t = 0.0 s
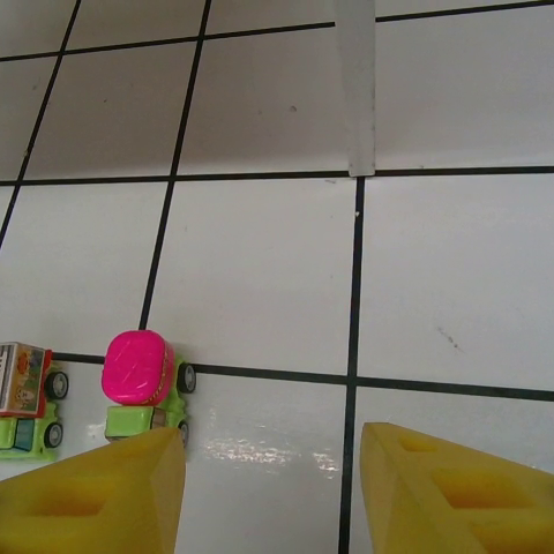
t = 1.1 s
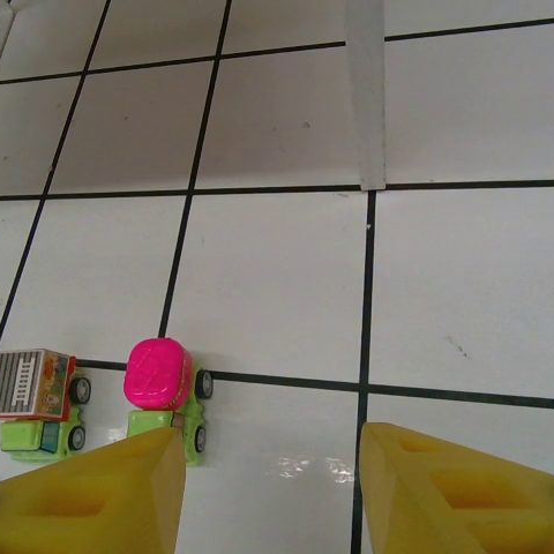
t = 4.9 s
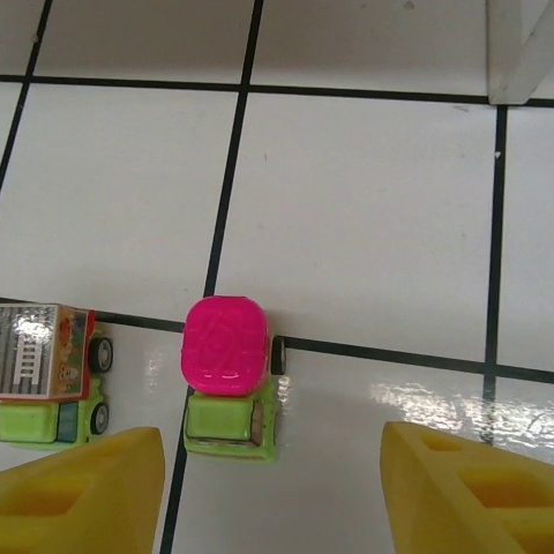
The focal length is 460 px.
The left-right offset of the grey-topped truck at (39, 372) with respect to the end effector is 7 centimeters left.
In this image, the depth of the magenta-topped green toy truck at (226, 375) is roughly 13 centimeters.
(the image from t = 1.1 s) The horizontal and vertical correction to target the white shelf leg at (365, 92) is 4 centimeters right and 6 centimeters up.
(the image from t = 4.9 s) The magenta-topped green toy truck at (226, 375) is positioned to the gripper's left.
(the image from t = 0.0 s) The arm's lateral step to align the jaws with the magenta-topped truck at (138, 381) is 5 centimeters left.
